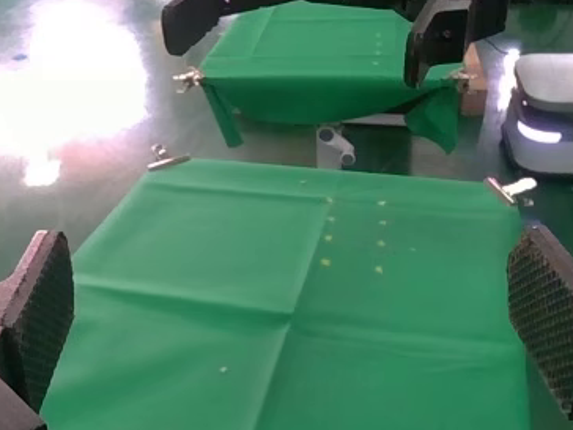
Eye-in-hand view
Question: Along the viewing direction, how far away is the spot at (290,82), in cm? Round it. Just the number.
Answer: 131

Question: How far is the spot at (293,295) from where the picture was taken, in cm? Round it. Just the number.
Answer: 87

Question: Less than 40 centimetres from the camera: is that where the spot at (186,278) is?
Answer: No.

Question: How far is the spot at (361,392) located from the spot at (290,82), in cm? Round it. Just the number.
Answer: 73

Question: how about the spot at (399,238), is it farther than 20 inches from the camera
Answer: Yes.

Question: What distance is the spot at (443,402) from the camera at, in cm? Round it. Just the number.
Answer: 73

